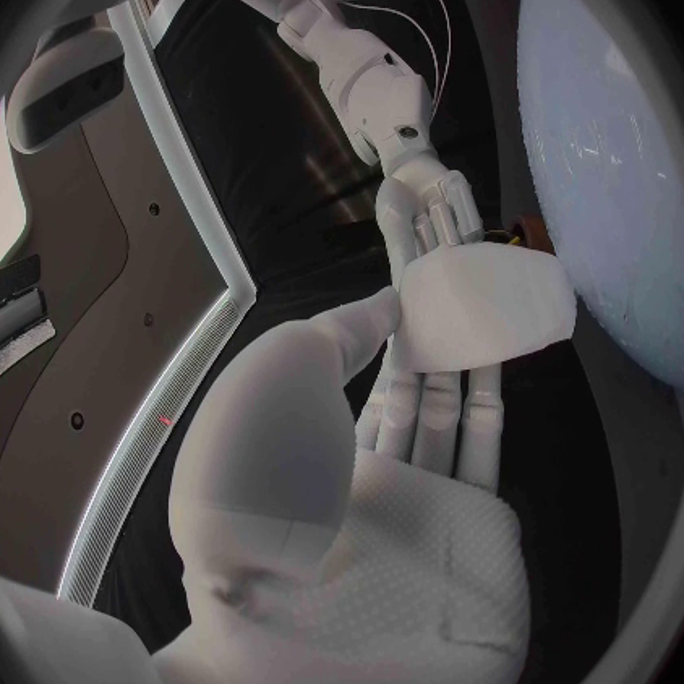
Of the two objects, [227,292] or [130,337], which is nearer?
[130,337]

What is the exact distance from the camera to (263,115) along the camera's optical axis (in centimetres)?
90.2

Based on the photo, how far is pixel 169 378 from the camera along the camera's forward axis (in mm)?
1009

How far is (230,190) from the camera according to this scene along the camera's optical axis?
48.21 inches

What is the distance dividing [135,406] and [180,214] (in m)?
0.953

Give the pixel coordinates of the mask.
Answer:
(480, 305)

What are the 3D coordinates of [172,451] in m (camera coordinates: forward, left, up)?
(0.871, 0.862, -0.449)

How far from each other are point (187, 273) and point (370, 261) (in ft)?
3.610

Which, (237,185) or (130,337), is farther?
(237,185)

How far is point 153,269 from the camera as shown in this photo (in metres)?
0.941

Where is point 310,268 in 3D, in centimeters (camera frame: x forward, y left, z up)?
(138.9, 20.3, 38.2)

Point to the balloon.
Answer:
(624,153)

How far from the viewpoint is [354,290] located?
104.2 cm

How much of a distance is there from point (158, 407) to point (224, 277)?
2.645ft

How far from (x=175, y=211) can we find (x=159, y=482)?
1251 millimetres

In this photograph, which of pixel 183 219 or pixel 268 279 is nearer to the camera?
pixel 183 219

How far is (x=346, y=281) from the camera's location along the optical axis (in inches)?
44.89

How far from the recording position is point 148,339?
92.3 cm

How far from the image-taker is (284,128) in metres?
0.926
